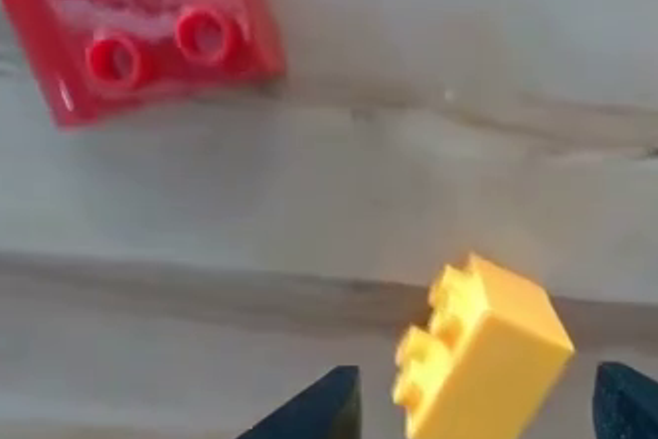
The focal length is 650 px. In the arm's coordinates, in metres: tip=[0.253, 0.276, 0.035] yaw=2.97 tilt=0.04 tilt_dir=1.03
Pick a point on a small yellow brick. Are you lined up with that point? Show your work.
Small yellow brick: pixel (484, 358)
Spot straight below the gripper: (480, 358)
Error right in the picture ≈ 0.001 m
Error up in the picture ≈ 0.000 m
Picture right, in the arm's axes = (cos(yaw), sin(yaw)) = (cos(2.97), sin(2.97)) = (-0.985, 0.171)
Picture up, in the arm's axes = (-sin(yaw), cos(yaw)) = (-0.171, -0.985)
Move = error right × picture right + error up × picture up = 0.001 × (-0.985, 0.171) + 0.000 × (-0.171, -0.985) = (-0.001, 0.000) m
Goal = tip + move = (0.253, 0.276) + (-0.001, 0.000) = (0.252, 0.276) m
Distance to move = √((-0.001)² + 0.000²) = 0.001 m
Lined up (within 0.02 m)? 0.001 < 0.02, so yes
